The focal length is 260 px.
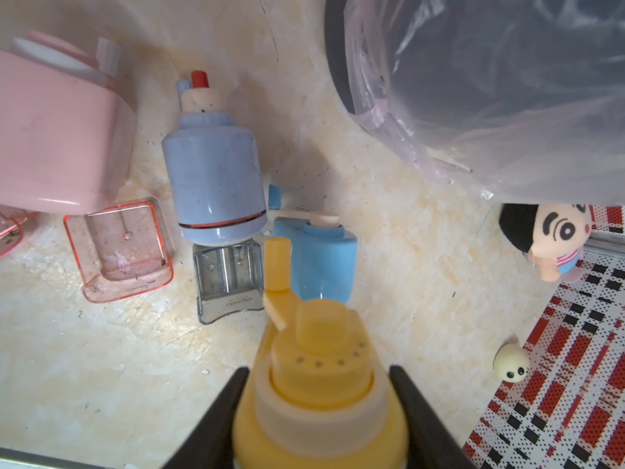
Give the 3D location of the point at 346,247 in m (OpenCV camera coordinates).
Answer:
(0.027, 0.010, 0.206)

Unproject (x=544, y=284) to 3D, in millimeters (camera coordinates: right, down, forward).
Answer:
(503, 101, 560)

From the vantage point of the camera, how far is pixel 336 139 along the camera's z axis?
275mm

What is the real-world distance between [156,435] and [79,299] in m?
0.147

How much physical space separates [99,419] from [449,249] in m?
0.442

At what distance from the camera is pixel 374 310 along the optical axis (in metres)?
0.352

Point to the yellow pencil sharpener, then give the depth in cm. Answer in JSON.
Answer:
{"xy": [316, 386], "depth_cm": 6.1}

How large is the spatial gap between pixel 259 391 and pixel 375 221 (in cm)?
27.6

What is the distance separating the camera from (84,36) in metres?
0.179

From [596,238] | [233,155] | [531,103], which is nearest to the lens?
[531,103]

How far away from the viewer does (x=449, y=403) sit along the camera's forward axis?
488mm

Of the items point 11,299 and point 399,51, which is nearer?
point 399,51

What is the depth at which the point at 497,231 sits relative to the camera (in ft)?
1.440

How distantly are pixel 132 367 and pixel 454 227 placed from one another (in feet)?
1.369

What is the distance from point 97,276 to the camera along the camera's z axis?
206 mm

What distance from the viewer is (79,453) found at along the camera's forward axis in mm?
234

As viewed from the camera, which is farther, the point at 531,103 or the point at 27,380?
the point at 27,380

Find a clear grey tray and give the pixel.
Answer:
(229, 280)

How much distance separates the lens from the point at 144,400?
0.248 metres
